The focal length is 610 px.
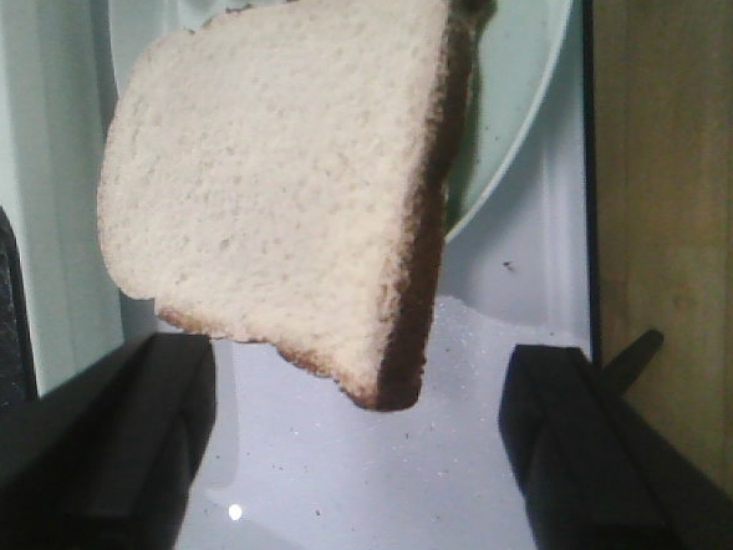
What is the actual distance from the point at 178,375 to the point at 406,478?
0.424ft

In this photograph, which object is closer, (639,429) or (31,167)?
(639,429)

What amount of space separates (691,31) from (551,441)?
2.931 feet

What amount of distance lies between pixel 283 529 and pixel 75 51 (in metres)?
0.213

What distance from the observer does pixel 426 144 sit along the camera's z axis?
0.141 m

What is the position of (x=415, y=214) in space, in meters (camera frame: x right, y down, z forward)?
(0.011, -0.014, 0.142)

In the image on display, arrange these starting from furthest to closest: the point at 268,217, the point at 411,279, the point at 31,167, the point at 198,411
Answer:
the point at 31,167, the point at 268,217, the point at 411,279, the point at 198,411

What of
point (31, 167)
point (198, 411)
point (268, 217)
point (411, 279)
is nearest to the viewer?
point (198, 411)

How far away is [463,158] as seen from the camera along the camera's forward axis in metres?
0.164

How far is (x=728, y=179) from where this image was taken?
0.814m

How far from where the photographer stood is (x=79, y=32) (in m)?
0.249

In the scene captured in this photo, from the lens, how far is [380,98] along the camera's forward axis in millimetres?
150

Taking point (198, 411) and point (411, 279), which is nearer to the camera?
point (198, 411)

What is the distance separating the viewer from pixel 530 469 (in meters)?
0.096

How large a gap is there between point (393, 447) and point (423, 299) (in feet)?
0.274

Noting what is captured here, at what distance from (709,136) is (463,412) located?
2.594 feet

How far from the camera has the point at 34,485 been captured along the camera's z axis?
0.070 metres

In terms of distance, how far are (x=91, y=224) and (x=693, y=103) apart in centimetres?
81.5

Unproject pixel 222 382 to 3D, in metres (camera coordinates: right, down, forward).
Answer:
(-0.062, 0.046, 0.266)

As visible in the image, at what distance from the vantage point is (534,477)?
0.307 feet

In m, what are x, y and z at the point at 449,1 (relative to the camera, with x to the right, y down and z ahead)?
(0.019, -0.063, 0.139)

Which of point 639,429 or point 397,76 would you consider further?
point 397,76

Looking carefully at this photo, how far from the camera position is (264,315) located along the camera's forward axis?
172 millimetres
